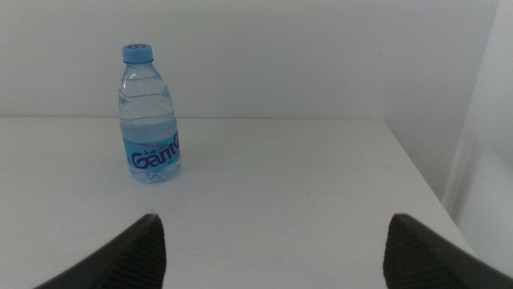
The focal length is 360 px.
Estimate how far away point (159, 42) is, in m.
0.59
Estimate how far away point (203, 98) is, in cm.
63.0
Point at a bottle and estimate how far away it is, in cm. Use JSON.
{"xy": [147, 111], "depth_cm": 41.9}
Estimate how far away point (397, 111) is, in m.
0.63
